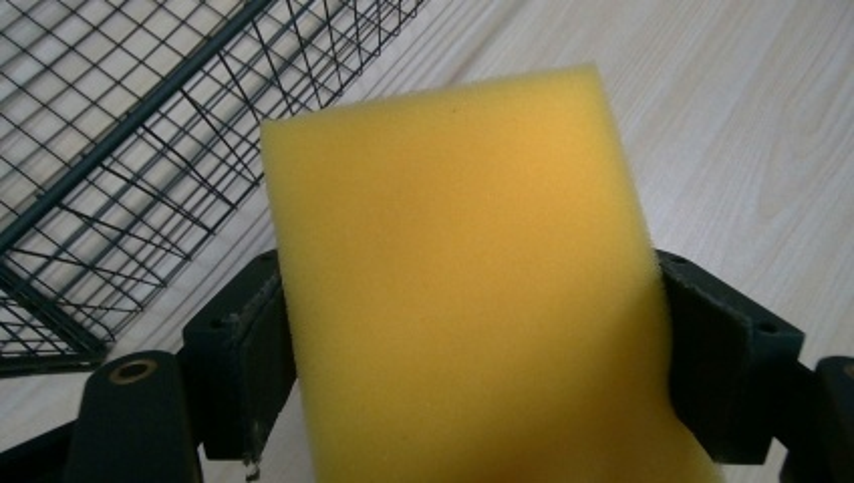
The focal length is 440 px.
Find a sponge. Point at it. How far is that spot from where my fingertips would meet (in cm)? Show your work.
Where the fingertips would meet: pixel (466, 266), depth ≈ 11.2 cm
Sponge: pixel (474, 292), depth ≈ 7.7 cm
Forward = object depth - fingertip depth = 7.7 - 11.2 = -3.5 cm
Right of the fingertips ≈ -0.2 cm
Down from the fingertips ≈ 0.3 cm
Distance = √(forward² + right² + down²) = √((-3.5)² + (-0.2)² + 0.3²) = 3.5 cm
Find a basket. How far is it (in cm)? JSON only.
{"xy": [129, 131], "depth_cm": 10.0}
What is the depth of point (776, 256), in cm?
19.3
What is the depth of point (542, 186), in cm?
8.1
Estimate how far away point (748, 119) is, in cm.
20.6
